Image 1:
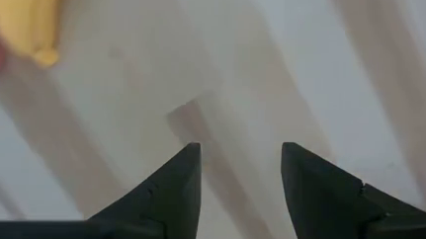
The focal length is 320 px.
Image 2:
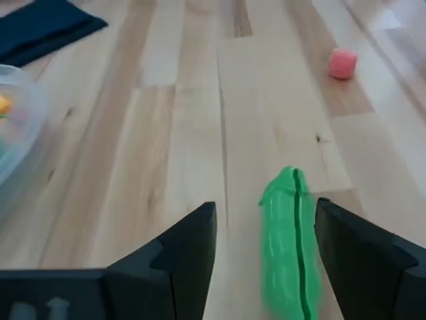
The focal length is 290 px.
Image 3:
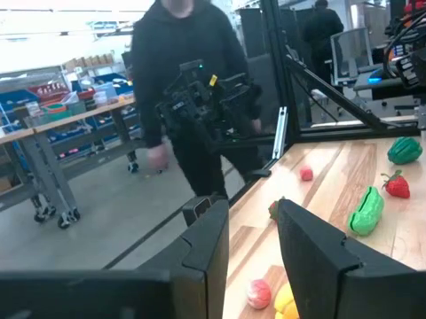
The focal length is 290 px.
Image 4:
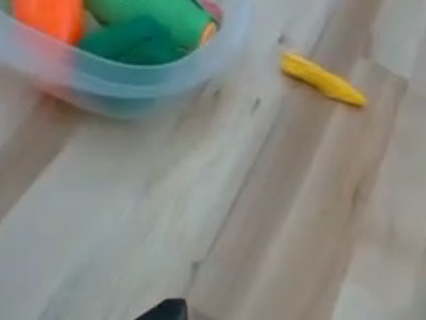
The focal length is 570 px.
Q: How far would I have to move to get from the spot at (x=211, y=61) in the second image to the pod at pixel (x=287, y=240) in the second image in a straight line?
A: It comes to 23.1 cm.
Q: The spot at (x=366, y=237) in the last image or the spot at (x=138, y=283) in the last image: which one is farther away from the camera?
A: The spot at (x=366, y=237) in the last image sits farther back.
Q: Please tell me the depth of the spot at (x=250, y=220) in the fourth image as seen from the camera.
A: Roughly 33.2 cm.
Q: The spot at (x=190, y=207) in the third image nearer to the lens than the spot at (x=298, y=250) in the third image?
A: no
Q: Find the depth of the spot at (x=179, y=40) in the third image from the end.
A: Somewhere near 35.8 cm.
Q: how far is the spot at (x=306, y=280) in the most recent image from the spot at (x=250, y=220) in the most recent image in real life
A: About 4.8 cm, straight-line.
